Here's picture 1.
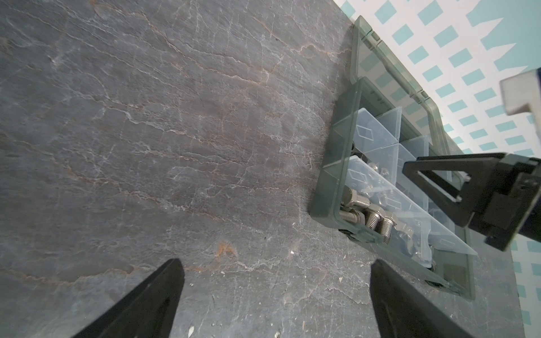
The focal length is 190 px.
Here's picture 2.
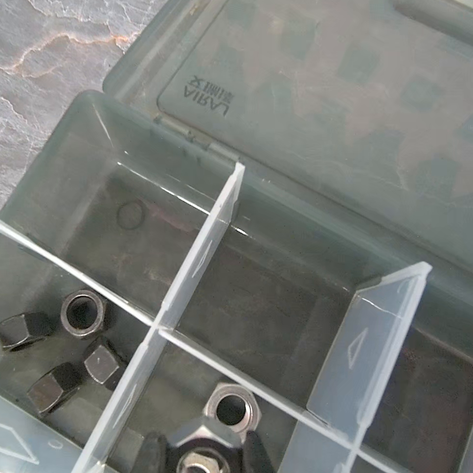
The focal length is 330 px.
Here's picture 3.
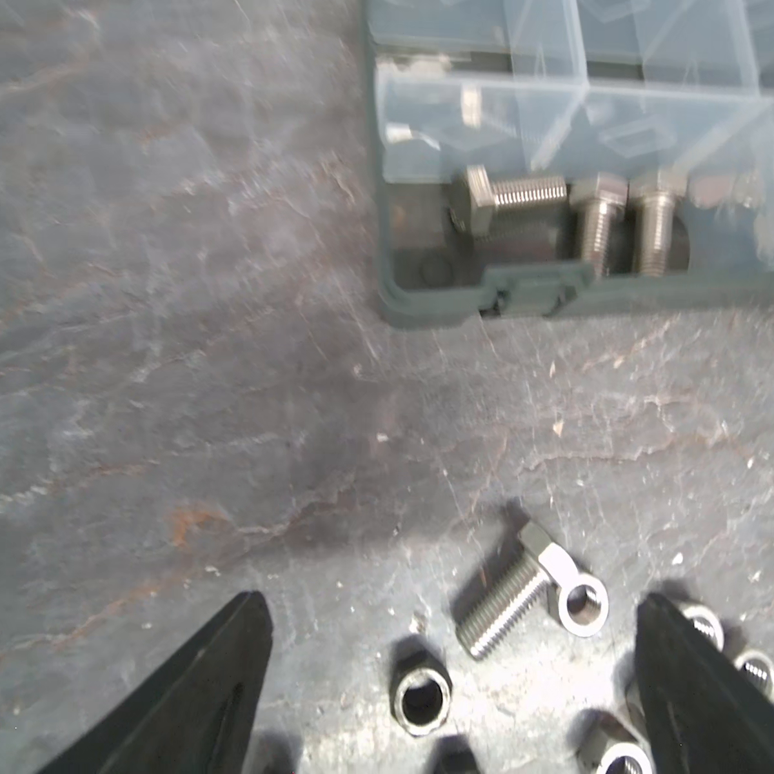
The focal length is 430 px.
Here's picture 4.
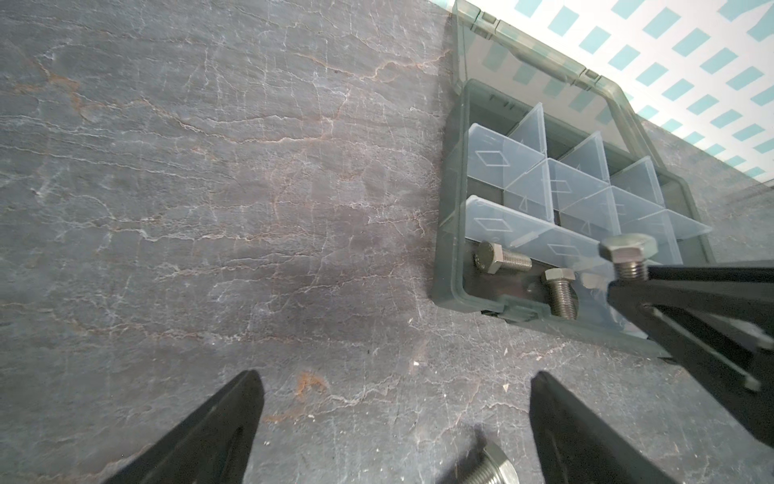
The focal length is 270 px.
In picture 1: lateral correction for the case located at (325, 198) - right
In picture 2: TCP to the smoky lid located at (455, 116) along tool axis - 140 millimetres
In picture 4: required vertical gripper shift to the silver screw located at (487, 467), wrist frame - down: 114 millimetres
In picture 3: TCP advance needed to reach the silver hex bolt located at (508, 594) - 49 millimetres
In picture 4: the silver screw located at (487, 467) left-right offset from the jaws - right: 62 millimetres
